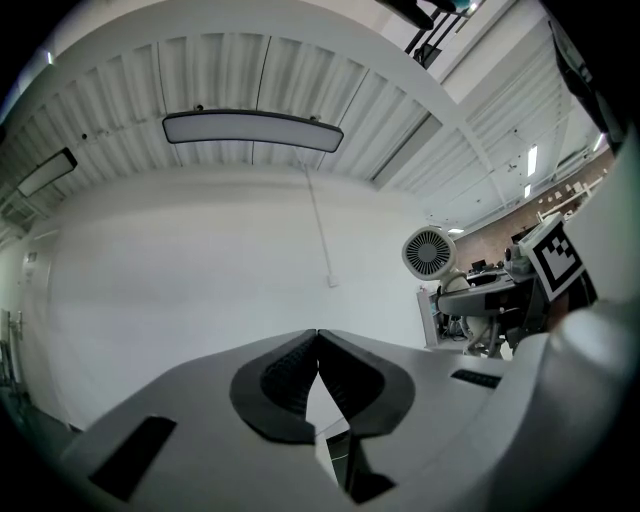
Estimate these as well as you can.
pixel column 200, row 286 range from camera: 827 millimetres
front-most of pixel column 297, row 311, pixel column 425, row 222: pixel column 297, row 311
distance camera to pixel column 232, row 234: 1024 millimetres
